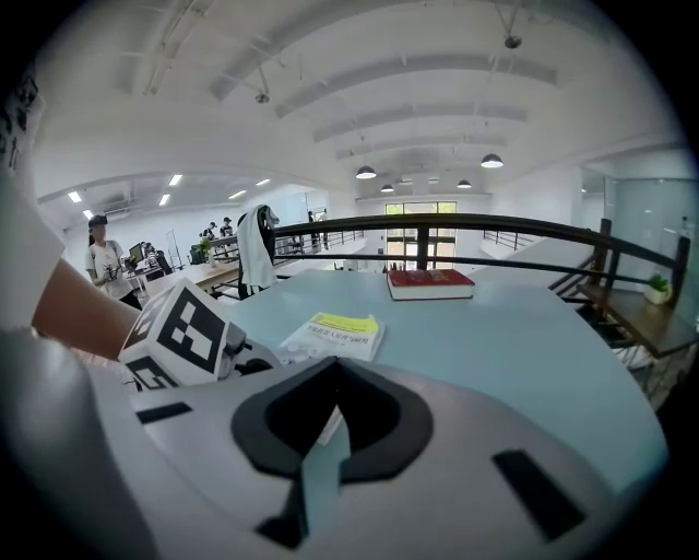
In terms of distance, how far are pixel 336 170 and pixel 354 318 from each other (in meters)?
6.252

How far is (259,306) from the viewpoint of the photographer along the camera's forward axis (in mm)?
561

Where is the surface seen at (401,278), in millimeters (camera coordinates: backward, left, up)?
(-533, -194, 2)

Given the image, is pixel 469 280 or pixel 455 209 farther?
pixel 455 209

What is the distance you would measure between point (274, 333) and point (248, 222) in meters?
0.807

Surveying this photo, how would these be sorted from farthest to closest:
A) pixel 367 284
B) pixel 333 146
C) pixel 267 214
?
pixel 333 146, pixel 267 214, pixel 367 284

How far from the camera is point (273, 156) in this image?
3.085 m

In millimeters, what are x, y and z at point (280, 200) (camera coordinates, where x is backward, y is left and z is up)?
(-5749, 2401, 2991)

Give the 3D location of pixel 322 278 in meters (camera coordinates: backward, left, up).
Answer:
(-0.771, 0.096, 0.003)

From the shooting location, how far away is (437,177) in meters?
5.118

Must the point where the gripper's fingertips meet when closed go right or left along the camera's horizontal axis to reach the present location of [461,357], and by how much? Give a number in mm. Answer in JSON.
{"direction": "right", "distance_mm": 229}

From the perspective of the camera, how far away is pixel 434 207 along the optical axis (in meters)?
5.933

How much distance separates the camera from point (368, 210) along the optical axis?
6795mm

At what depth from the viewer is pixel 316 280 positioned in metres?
0.754

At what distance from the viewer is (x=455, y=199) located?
17.666ft

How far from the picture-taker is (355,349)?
319mm

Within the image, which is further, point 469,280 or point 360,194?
point 360,194

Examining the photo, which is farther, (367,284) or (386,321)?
(367,284)

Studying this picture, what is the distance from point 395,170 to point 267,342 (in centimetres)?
697.0

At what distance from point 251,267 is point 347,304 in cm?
74.2

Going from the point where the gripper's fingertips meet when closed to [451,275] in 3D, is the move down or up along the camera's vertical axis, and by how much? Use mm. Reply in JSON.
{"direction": "up", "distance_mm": 67}

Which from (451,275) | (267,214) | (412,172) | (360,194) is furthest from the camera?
(360,194)

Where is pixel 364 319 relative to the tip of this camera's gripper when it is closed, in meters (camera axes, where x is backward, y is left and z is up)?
(-0.307, -0.061, -0.052)

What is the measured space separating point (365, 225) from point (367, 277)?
1.027 feet

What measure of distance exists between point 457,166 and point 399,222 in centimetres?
654.0

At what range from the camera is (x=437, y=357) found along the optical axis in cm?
26.9

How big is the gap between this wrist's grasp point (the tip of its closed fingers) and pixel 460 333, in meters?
0.346
